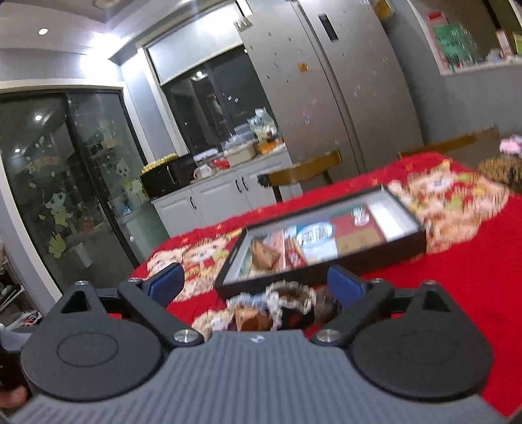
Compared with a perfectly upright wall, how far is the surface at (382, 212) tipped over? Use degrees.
89

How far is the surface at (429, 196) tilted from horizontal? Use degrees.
0

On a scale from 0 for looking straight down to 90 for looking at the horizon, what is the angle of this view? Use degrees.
72

